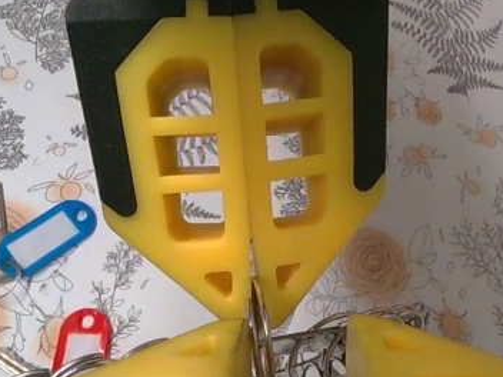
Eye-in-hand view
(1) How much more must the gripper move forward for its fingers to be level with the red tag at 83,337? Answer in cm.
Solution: 12.1 centimeters
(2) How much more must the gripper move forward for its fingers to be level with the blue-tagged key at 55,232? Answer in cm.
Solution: 15.7 centimeters
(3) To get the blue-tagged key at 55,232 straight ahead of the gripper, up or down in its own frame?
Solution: down
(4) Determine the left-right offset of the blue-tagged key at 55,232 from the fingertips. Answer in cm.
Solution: left: 11.6 centimeters
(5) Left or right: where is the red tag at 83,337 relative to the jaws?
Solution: left
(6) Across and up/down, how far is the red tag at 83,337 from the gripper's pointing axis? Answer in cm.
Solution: left: 9.6 centimeters, down: 12.1 centimeters
